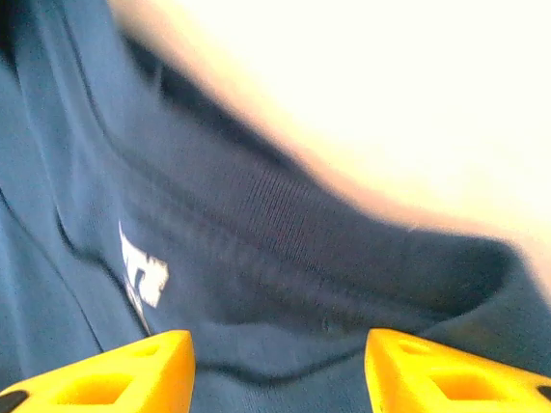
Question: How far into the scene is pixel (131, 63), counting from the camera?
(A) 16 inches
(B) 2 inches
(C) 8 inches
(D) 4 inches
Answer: D

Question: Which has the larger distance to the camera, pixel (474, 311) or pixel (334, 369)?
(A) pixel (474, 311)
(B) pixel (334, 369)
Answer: B

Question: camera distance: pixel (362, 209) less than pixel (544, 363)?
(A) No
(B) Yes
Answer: A

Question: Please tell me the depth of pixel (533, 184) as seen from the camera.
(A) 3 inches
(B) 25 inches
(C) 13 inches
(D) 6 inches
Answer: A

